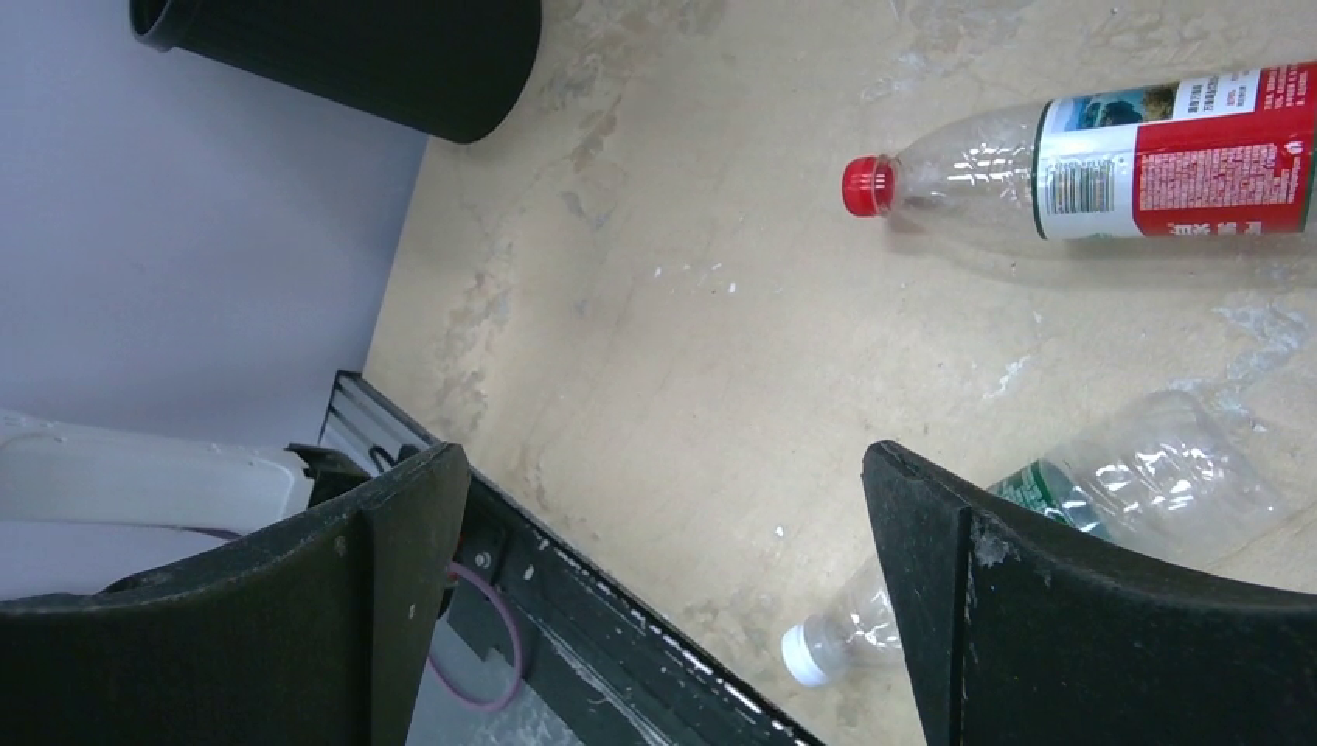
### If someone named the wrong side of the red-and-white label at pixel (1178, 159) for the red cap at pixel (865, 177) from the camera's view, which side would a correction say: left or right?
left

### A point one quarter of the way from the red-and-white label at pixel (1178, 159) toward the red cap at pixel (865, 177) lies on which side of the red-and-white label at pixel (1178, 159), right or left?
left

